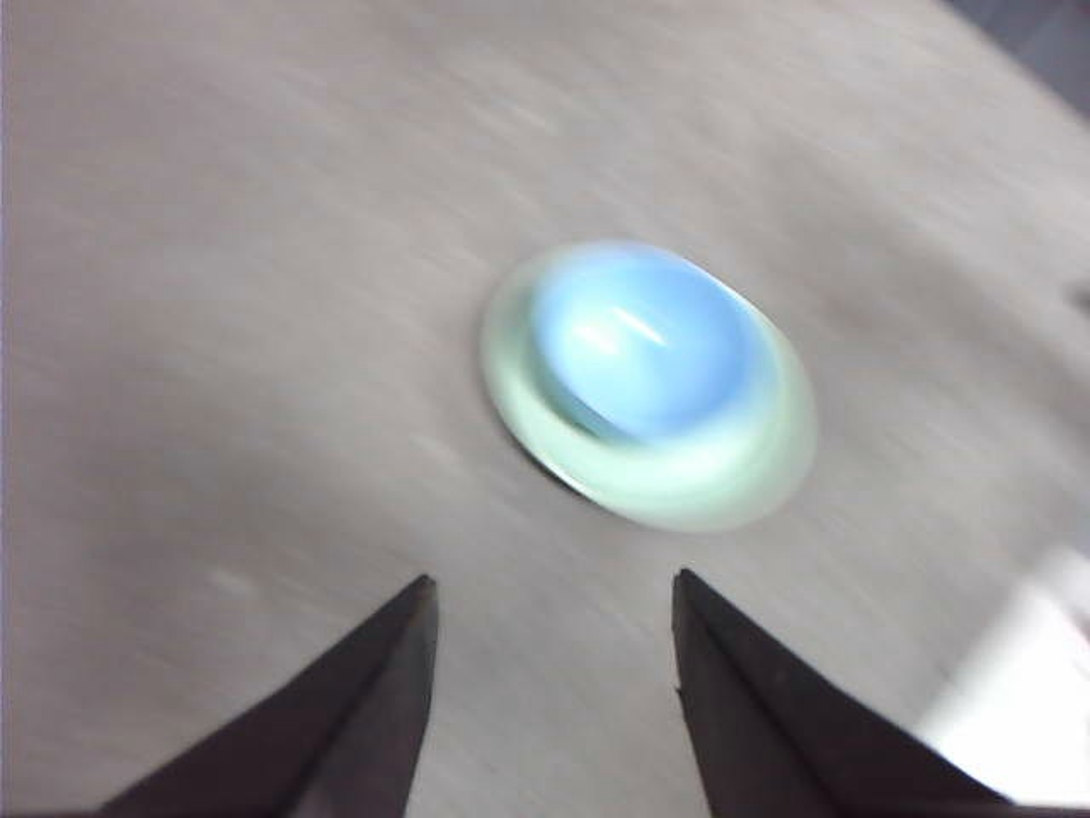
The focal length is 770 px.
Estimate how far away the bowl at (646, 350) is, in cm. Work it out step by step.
Real size ≈ 14.2 cm
Opposite edges: (533, 341), (758, 341)
Size in the image = 758 - 533 = 225 px
Depth = focal length * real size / size in the image = 770 * 14.2 / 225 = 48.6 cm
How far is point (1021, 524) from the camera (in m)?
0.528
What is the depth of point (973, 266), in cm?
65.6
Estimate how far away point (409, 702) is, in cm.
10.4
